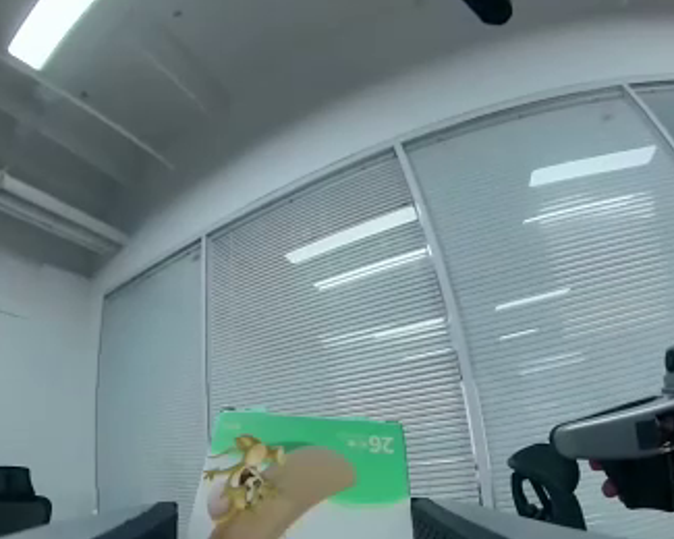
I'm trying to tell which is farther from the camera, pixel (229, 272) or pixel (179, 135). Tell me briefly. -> Pixel (179, 135).
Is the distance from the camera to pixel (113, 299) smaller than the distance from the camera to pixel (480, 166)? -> no
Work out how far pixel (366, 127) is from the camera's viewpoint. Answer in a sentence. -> Its depth is about 155 centimeters.
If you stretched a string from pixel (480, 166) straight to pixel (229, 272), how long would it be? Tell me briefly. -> Approximately 121 centimeters.
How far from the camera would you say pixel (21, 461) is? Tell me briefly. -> Looks like 107 centimeters.
